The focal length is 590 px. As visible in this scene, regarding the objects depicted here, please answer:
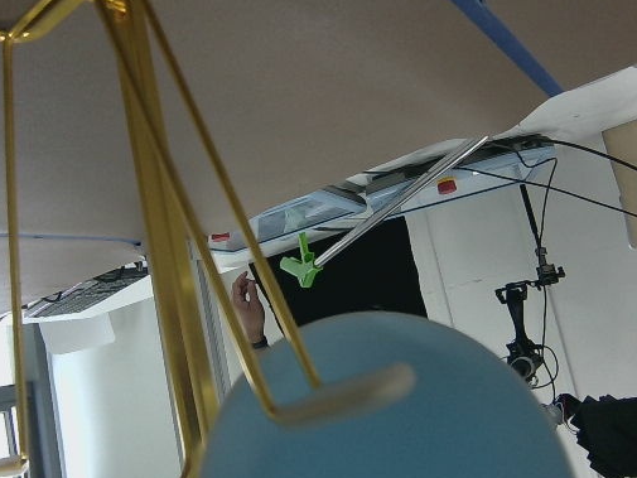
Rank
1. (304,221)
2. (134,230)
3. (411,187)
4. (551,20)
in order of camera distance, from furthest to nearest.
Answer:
1. (304,221)
2. (411,187)
3. (134,230)
4. (551,20)

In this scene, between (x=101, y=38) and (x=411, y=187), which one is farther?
(x=411, y=187)

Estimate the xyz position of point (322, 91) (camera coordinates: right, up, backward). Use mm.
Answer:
(2, 83, -328)

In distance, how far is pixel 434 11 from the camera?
0.266m

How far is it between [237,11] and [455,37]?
0.118 m

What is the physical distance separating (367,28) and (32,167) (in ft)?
0.704

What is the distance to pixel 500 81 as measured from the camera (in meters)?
0.364

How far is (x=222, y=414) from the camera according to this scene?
0.161 m

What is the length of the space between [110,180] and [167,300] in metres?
0.263

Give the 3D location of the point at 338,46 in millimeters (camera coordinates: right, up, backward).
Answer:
(10, 93, -281)

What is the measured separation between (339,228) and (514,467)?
108.4 centimetres

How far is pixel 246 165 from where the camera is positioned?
429 millimetres

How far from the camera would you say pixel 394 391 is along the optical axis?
14.2 cm

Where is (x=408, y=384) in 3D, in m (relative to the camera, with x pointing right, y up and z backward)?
(0.022, -0.036, -0.144)

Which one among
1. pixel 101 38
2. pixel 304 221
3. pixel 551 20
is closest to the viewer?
pixel 101 38

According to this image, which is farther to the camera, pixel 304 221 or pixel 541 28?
pixel 304 221

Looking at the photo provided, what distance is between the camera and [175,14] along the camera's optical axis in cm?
23.0

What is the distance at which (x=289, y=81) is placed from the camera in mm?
307

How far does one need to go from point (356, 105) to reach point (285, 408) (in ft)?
0.815

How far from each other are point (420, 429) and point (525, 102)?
1.051 ft

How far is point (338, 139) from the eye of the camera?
414mm

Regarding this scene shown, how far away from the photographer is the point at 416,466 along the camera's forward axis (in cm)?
14.9

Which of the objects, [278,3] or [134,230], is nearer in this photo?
[278,3]
